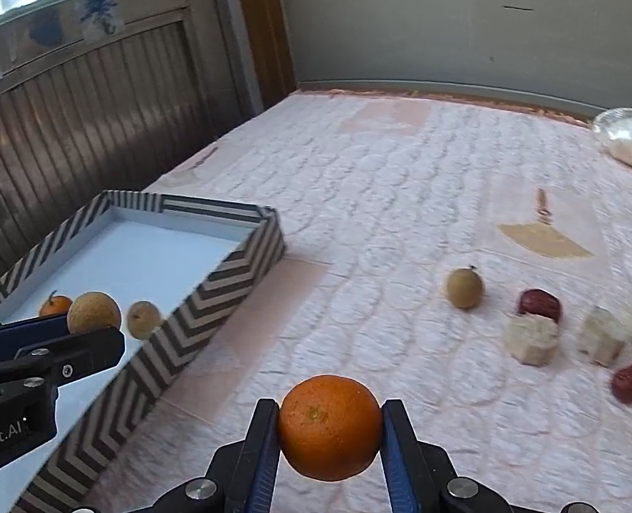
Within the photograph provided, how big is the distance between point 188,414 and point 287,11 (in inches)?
32.06

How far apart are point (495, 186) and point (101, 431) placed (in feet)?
1.161

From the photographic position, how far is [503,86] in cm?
62.9

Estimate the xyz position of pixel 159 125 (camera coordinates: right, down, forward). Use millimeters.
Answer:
(-259, -226, 612)

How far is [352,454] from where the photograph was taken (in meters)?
0.099

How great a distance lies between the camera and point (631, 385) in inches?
5.86

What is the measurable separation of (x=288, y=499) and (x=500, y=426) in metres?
0.104

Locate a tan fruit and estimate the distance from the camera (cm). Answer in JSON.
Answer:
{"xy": [463, 287], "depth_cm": 21.8}

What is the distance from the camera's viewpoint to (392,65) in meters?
0.714

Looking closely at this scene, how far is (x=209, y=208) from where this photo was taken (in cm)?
30.7

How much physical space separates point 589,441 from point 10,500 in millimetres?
319

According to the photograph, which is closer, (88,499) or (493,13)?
(88,499)

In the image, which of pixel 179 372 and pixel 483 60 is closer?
pixel 179 372

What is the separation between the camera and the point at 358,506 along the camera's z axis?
5.64 inches

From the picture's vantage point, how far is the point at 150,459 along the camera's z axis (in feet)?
0.567

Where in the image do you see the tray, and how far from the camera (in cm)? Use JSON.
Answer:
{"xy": [189, 331], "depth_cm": 21.5}

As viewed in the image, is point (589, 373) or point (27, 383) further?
point (589, 373)

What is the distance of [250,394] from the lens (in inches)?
7.81

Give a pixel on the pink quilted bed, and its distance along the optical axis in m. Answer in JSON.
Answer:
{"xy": [383, 188], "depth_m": 0.354}

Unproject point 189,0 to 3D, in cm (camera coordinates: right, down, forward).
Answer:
(-22.1, -46.3, 58.4)
